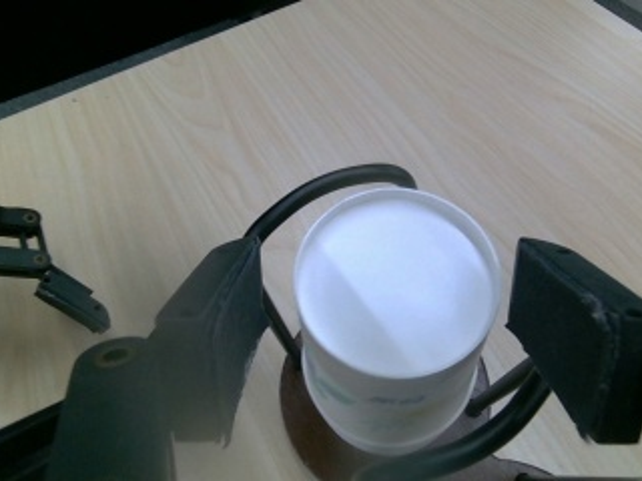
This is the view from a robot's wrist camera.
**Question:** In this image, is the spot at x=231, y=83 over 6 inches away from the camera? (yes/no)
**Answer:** Yes.

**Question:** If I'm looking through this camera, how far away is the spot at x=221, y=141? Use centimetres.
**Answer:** 33.5 centimetres.

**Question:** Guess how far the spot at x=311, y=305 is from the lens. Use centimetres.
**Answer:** 11.5 centimetres.

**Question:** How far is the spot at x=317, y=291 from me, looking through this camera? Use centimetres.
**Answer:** 11.7 centimetres.

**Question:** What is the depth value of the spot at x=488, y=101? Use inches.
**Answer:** 12.9 inches.

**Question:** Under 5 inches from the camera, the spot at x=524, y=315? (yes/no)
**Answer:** Yes.

